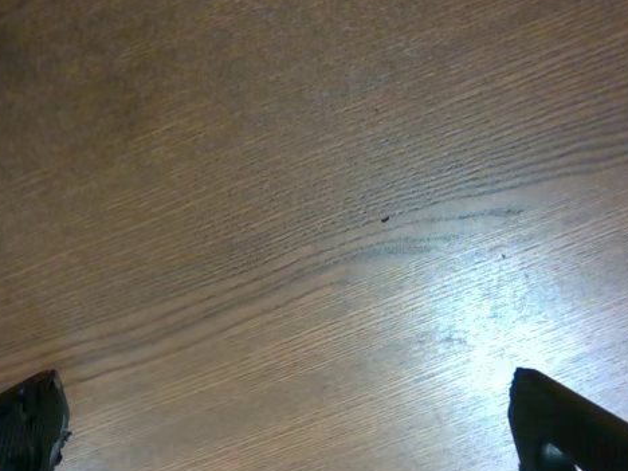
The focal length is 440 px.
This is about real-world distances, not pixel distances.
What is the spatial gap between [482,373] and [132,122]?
228 millimetres

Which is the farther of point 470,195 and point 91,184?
point 470,195

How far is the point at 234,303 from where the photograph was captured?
0.219 m

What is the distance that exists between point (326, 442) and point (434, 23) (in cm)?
22.5

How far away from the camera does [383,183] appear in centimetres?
21.4

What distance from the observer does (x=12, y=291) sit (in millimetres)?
198

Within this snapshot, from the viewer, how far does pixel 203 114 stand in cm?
19.1

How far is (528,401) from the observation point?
9.2 centimetres

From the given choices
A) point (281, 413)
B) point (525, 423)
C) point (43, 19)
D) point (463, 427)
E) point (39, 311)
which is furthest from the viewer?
point (463, 427)

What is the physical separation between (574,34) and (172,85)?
0.185 metres

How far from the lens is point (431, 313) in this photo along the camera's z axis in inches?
9.39

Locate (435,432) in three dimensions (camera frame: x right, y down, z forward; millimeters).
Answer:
(71, 116, 262)

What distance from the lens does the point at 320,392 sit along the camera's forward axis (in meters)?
0.242

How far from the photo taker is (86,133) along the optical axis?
0.184 meters

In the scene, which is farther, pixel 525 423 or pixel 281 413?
pixel 281 413

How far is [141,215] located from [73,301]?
0.185 feet

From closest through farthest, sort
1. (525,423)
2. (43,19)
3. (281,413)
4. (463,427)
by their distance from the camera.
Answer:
(525,423) → (43,19) → (281,413) → (463,427)

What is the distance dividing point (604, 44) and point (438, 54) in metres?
0.080

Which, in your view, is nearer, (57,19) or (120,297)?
(57,19)

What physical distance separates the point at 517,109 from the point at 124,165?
0.610ft

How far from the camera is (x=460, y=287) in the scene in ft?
0.778

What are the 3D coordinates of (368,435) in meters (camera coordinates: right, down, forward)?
(0.031, 0.116, 0.255)

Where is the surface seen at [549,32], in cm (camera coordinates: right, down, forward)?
(10.7, -9.3, 20.7)
